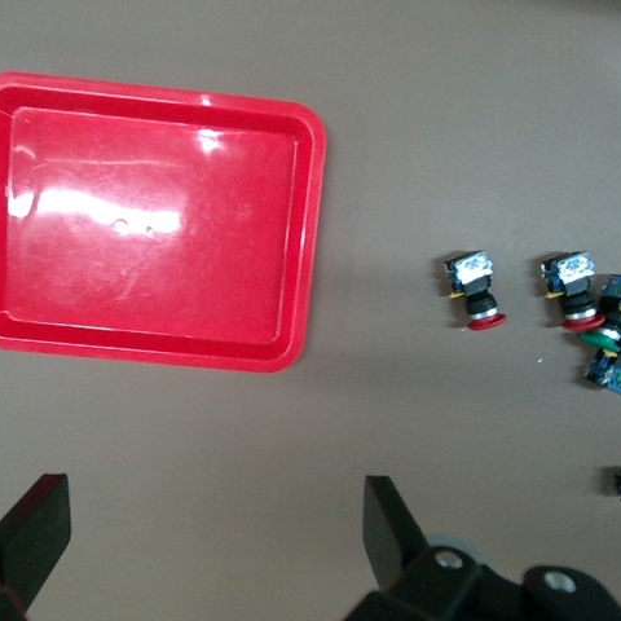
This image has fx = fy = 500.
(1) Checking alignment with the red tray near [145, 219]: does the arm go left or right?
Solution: left
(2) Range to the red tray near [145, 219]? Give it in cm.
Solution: 51.0
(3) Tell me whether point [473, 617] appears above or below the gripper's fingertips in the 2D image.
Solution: below
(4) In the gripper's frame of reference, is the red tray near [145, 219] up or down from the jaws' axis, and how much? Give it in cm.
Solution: up 13.0
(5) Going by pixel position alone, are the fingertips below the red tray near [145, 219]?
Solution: yes
